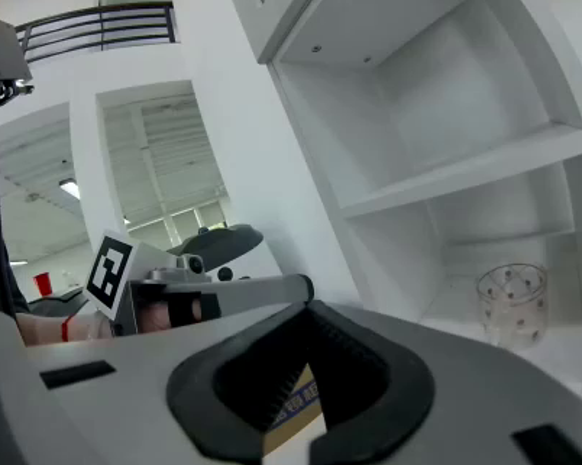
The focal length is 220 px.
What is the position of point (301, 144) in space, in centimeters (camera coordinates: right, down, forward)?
(1.4, -12.4, 29.1)

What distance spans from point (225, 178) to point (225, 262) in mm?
950

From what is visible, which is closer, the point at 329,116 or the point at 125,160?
the point at 329,116

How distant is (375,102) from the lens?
1.137 feet

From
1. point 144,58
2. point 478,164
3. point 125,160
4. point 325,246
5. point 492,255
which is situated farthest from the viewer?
point 125,160

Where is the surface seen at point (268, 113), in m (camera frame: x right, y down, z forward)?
(-0.094, -0.457, 0.768)

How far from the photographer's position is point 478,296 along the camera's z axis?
310mm

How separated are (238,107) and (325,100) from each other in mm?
869

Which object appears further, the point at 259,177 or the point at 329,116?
the point at 259,177

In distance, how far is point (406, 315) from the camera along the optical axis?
1.083ft

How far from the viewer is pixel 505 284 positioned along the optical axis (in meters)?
0.256

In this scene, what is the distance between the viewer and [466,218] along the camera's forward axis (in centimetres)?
34.9

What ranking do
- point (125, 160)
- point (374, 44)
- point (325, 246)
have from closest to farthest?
point (374, 44) < point (325, 246) < point (125, 160)

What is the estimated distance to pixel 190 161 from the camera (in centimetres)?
340.0

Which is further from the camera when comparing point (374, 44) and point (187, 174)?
point (187, 174)

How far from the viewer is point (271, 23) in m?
0.212

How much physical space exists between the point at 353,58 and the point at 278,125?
48.4 centimetres

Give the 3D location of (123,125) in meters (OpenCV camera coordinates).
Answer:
(-1.758, -1.031, 1.803)

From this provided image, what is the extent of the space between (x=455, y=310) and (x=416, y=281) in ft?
0.293

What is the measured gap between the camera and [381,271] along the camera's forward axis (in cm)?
30.9

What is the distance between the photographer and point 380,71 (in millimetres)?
346

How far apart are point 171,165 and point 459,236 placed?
3821mm

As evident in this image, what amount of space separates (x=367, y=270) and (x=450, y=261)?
250mm
